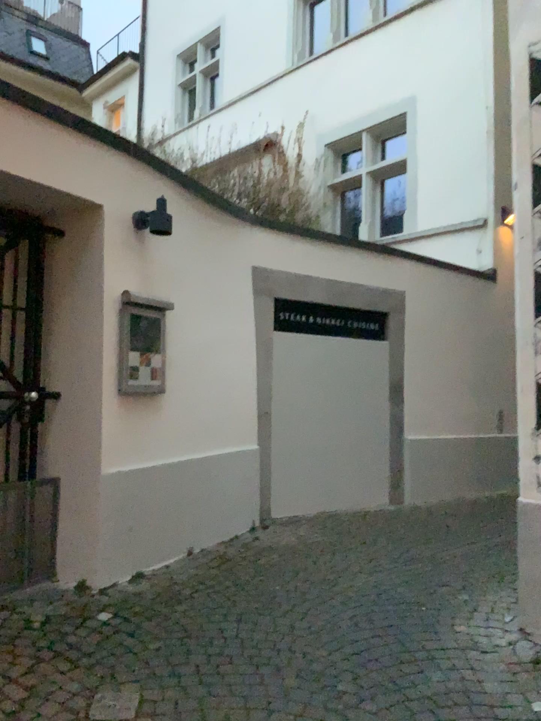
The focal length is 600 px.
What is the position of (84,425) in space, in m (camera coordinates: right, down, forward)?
(-1.03, 0.41, 3.37)

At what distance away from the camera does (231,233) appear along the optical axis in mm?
4676

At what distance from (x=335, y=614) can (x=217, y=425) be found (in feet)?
5.53

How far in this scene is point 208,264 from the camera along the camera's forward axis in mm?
4414

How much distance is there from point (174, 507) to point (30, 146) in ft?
7.39

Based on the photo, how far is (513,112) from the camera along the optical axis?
3025 millimetres

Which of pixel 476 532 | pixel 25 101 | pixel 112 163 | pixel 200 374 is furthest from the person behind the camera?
pixel 476 532

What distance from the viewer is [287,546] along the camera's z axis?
421cm

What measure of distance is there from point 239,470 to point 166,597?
4.95 ft

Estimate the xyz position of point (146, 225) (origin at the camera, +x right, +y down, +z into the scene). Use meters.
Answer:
(-0.72, -0.75, 3.53)

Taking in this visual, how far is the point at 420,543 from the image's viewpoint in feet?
14.3

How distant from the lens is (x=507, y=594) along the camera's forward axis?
334cm

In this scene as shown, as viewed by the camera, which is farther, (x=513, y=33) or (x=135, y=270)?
(x=135, y=270)

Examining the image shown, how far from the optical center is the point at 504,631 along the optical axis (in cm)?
288

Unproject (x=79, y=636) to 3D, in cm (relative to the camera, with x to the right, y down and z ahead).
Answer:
(-85, 127, 269)

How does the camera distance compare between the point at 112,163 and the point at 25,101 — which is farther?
the point at 112,163

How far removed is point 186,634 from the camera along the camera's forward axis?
9.16ft

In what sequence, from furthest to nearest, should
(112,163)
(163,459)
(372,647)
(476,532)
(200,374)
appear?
(476,532)
(200,374)
(163,459)
(112,163)
(372,647)

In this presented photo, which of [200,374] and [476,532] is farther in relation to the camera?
[476,532]

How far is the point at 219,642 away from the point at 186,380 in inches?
70.2

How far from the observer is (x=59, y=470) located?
3418 millimetres

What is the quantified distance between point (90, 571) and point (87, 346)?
4.04ft

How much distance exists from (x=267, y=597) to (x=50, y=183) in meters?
2.46
